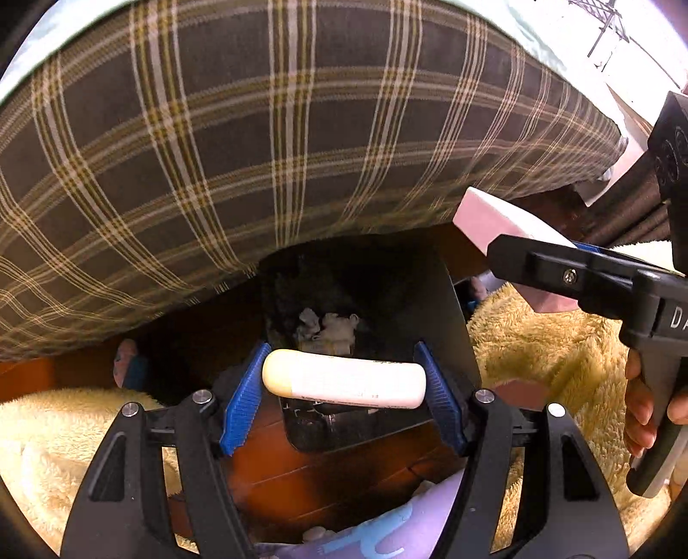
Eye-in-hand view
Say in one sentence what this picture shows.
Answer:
A gripper with blue pads holds a pale, rounded tube-like object above a black bin on a dark wood floor, beside something covered in plaid fabric.
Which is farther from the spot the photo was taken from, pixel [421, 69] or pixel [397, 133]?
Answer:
I'd go with pixel [397, 133].
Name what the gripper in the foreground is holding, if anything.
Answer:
A cream and white tube-like object
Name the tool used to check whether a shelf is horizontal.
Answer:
A spirit level
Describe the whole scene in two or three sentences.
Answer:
A black gripper with blue pads holds a cream and white cylindrical object over a black bin with some crumpled white material inside. Brown plaid fabric fills the top of the view, and fuzzy yellow fabric is on both sides near the bottom. On the right, a hand grips another black tool that is holding a pale pink, box-shaped object.
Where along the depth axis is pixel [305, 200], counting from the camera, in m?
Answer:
Maybe 0.120 m.
